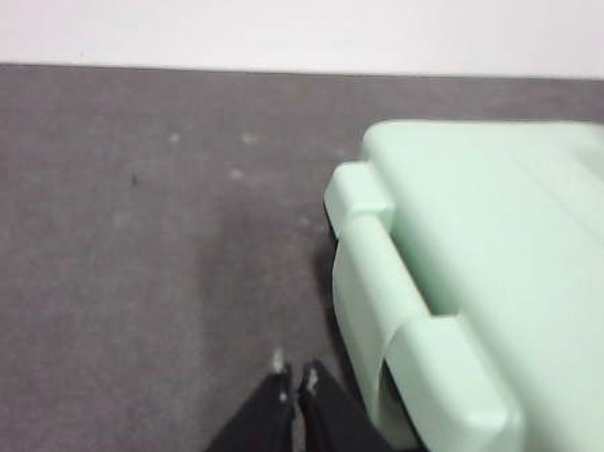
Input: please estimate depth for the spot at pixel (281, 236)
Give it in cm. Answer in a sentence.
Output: The spot at pixel (281, 236) sits about 40.0 centimetres away.
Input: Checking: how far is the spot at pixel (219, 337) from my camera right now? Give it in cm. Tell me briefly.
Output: Depth: 31.1 centimetres.
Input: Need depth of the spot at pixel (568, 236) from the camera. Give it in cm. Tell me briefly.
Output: 25.4 centimetres or so.
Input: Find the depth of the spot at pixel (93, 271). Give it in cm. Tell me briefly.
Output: Approximately 35.0 centimetres.
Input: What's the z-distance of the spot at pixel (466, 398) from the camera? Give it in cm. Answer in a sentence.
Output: I'd say 18.3 centimetres.
